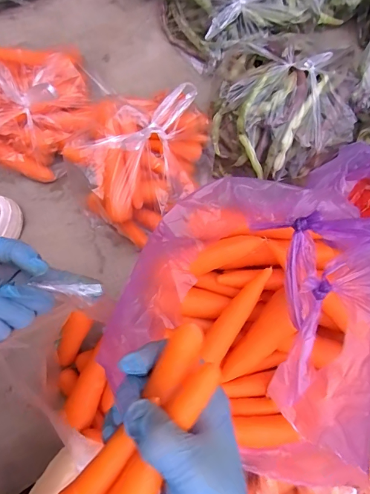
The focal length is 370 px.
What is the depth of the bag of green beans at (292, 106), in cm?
60.6
